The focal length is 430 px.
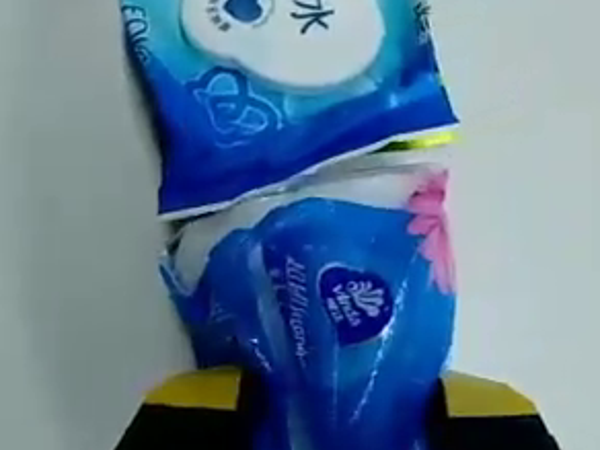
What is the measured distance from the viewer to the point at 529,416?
79 millimetres

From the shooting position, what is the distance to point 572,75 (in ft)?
0.577

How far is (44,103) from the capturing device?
168 millimetres

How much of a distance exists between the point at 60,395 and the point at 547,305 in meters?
0.210

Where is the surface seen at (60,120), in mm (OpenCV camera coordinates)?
(-107, -42, 168)

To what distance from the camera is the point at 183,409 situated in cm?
8.8

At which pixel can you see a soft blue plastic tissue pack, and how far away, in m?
[323, 358], 0.092 m

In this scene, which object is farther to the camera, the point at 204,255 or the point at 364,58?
the point at 364,58

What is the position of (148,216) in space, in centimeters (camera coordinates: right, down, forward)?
(-5.9, -0.2, 16.4)

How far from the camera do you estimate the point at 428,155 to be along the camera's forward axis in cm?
16.9

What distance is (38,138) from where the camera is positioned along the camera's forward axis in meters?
0.167

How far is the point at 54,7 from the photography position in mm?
174

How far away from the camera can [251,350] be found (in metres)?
0.102

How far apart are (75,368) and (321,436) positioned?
0.389 ft

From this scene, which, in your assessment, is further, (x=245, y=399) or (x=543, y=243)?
(x=543, y=243)

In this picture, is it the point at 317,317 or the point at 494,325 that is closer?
the point at 317,317

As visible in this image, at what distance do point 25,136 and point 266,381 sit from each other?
0.503 feet

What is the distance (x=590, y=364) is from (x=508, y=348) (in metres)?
0.048
